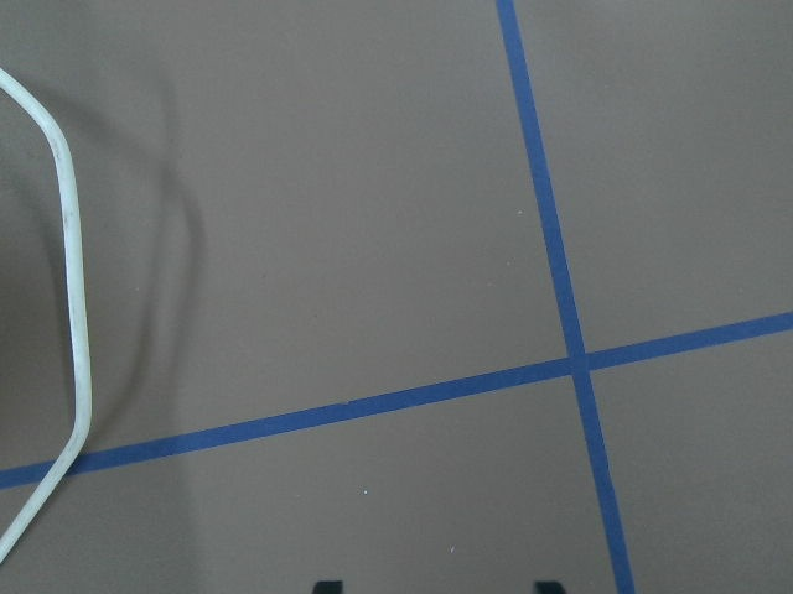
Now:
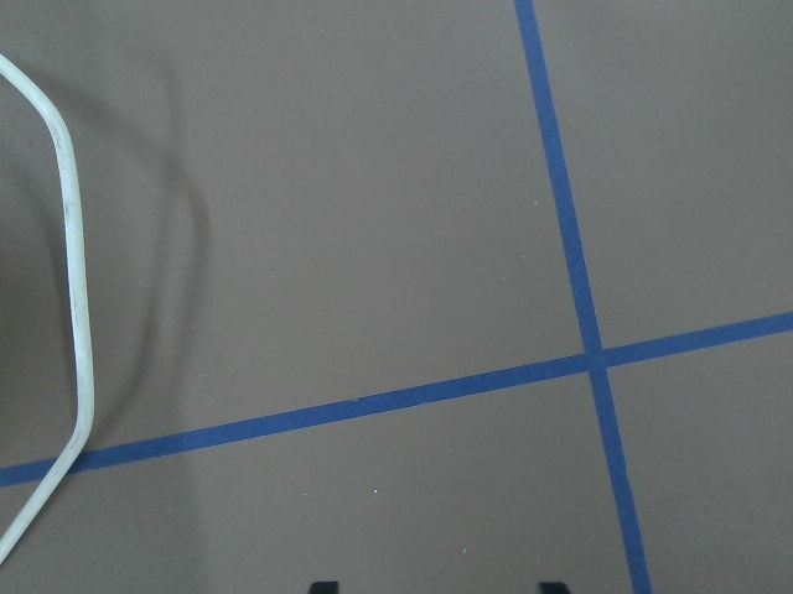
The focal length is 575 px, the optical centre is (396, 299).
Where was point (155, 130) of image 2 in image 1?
[151, 142]
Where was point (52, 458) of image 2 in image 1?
[51, 460]
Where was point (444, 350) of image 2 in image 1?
[432, 355]
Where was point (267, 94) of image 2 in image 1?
[260, 107]
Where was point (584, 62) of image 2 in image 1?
[567, 75]
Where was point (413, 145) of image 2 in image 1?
[401, 156]
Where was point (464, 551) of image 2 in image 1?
[451, 549]
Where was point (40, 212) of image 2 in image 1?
[39, 221]
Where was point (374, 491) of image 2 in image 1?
[365, 492]
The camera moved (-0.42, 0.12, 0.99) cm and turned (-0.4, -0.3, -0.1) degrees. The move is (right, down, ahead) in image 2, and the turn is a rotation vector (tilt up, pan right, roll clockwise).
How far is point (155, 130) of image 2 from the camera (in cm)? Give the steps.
Match in image 1: (151, 142)
Lens distortion: small
Without the rotation = (151, 142) rotated by (0.4, 0.3, 0.1) degrees = (154, 138)
Parallax in y = 138 - 130 = 8 px, too small to triangulate
Depth ≈ 31.3 cm
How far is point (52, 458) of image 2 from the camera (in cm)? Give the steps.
Match in image 1: (51, 460)
Lens distortion: small
Without the rotation = (51, 460) rotated by (0.4, 0.3, 0.1) degrees = (55, 455)
Parallax in x = 55 - 52 = 3 px, too small to triangulate
Depth ≈ 30.4 cm
